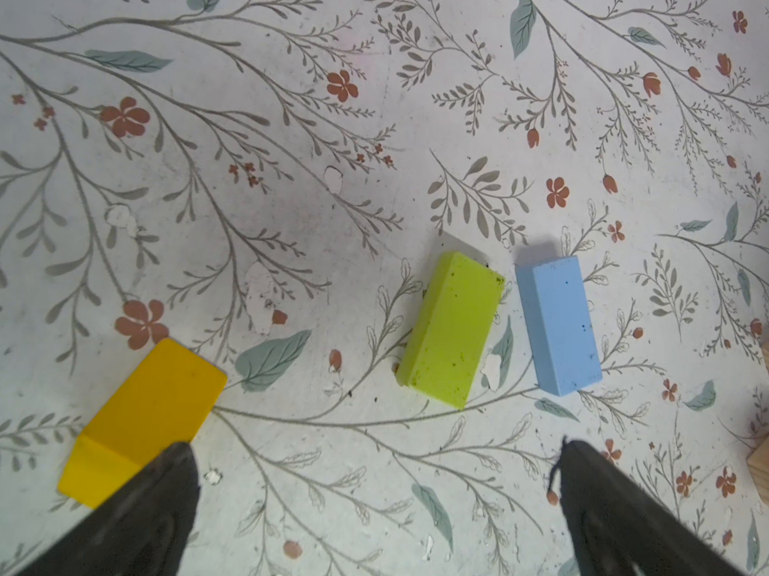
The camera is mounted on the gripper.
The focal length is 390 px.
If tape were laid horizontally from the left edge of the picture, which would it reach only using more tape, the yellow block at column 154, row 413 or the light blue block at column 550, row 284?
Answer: The light blue block.
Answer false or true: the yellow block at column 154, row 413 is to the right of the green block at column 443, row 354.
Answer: False.
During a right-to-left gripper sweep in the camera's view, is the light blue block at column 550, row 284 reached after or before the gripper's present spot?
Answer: Before.
